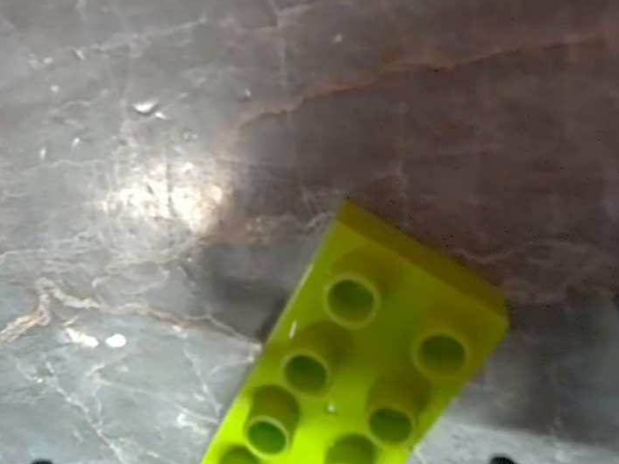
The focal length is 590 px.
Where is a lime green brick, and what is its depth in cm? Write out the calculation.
Position in the image: (392, 321)
Edge pixels: (266, 345), (422, 435)
Size in the image = √((422 − 266)² + (435 − 345)²) = 180 px
True size ≈ 2.9 cm
Distance from the camera = focal length × true size ÷ size in the image = 590 × 2.9 ÷ 180 = 9.5 cm
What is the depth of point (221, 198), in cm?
10.9
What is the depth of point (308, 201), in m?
0.105
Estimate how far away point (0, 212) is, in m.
0.124
